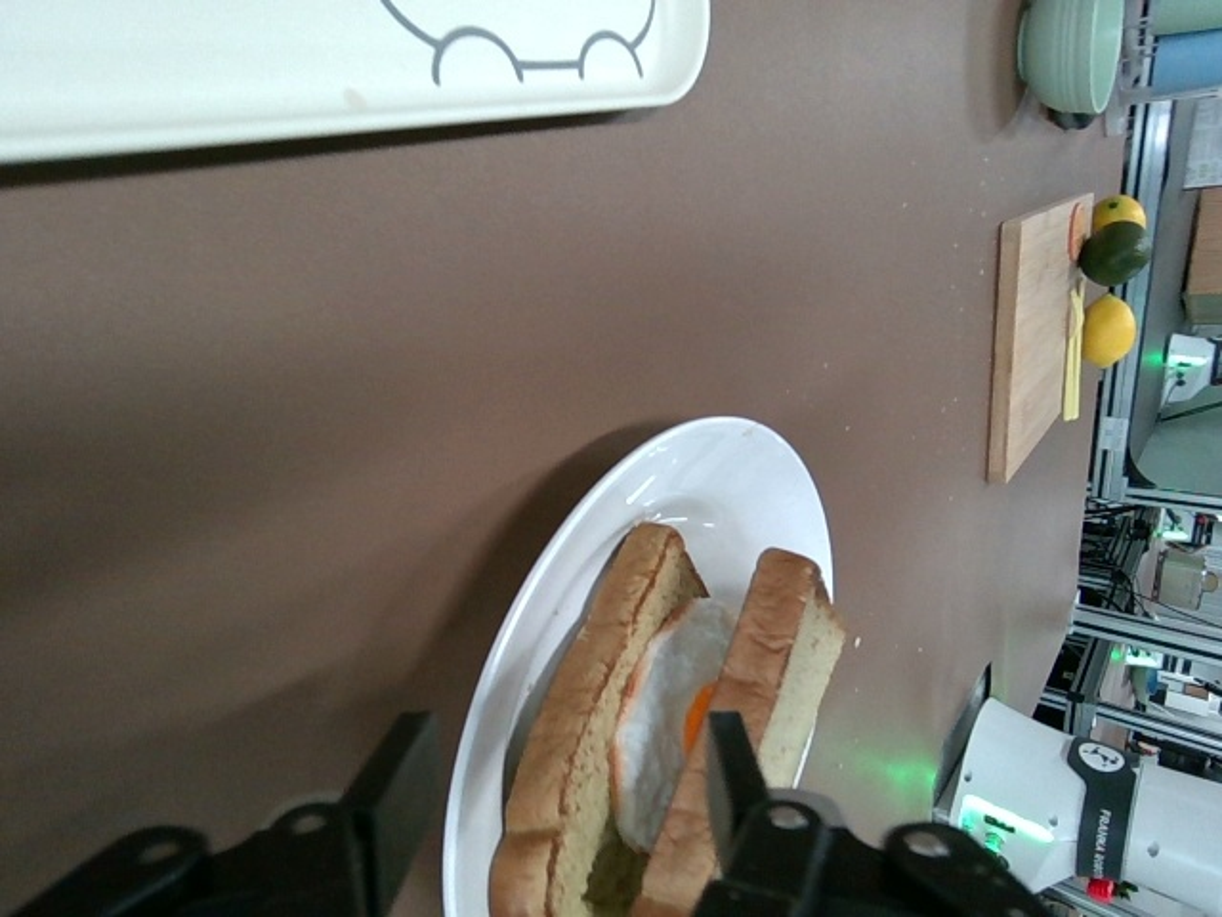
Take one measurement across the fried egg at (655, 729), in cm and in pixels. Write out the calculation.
Real size ≈ 8.2 cm
Edge pixels: (620, 834), (699, 601)
Size in pixels = √((699 − 620)² + (834 − 601)²) = 246 px
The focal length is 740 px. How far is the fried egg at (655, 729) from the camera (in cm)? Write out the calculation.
Depth = focal length × real size ÷ size in pixels = 740 × 8.2 ÷ 246 = 24.7 cm
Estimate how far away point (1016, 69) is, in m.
0.60
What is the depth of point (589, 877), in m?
0.22
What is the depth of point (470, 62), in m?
0.20
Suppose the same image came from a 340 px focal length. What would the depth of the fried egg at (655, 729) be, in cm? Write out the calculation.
Depth = focal length × real size ÷ size in pixels = 340 × 8.2 ÷ 246 = 11.3 cm
